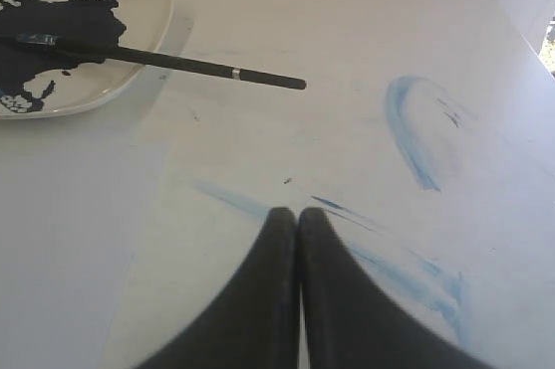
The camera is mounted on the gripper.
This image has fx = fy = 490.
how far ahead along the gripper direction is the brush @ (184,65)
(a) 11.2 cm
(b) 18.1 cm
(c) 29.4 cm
(c) 29.4 cm
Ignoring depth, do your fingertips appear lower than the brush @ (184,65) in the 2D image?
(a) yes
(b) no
(a) yes
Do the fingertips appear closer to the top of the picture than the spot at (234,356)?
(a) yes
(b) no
(a) yes
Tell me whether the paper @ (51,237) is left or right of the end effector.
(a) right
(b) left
(b) left
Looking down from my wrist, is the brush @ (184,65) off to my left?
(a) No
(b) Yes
(b) Yes
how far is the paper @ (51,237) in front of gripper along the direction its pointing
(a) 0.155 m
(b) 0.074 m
(a) 0.155 m
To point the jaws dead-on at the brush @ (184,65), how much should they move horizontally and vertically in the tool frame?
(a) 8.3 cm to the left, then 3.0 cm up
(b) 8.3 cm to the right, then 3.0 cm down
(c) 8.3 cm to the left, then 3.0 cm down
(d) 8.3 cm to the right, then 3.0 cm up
(c) 8.3 cm to the left, then 3.0 cm down
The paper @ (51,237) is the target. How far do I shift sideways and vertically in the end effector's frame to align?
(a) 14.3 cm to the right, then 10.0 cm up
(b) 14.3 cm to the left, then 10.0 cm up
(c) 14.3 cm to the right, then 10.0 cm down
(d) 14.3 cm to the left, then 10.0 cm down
(d) 14.3 cm to the left, then 10.0 cm down
